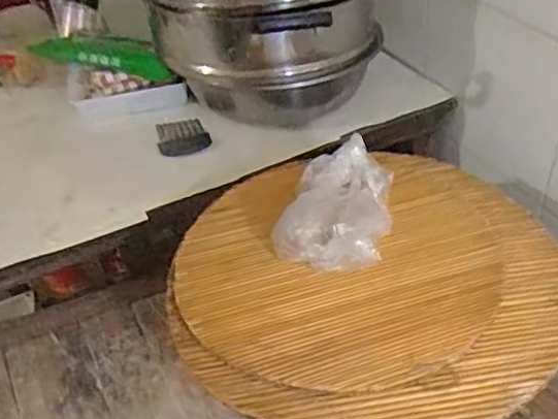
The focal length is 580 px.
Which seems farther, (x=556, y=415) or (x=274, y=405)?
(x=556, y=415)

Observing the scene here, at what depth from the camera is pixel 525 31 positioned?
2.850 ft

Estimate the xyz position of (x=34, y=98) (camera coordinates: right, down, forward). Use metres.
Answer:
(-0.402, -0.181, 1.072)

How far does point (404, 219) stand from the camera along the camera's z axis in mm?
686

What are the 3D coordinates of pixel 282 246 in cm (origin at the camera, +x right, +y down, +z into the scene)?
(0.5, 4.0, 62.9)

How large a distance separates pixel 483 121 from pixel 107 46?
0.61 m

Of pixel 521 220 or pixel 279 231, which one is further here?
pixel 521 220

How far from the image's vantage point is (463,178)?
77.1 centimetres

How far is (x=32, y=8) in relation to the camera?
4.207 ft

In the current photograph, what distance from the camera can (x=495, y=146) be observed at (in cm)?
99.3

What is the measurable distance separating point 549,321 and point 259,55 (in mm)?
494

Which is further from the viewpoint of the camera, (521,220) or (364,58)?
(364,58)

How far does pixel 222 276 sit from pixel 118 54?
490 mm

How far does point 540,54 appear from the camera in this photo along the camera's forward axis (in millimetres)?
887

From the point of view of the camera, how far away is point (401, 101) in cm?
126.7

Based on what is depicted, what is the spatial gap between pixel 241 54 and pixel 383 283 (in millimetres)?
370

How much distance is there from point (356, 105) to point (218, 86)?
461mm

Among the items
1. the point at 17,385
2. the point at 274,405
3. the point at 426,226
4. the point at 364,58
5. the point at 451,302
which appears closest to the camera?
the point at 274,405

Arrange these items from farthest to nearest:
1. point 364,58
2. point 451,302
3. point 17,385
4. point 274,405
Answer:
1. point 364,58
2. point 17,385
3. point 451,302
4. point 274,405

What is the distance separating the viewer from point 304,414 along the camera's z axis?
50.5 cm

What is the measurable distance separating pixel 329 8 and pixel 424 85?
0.53 metres

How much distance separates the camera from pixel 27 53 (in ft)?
3.37

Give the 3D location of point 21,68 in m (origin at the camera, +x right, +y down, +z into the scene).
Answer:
(-0.412, -0.224, 1.050)
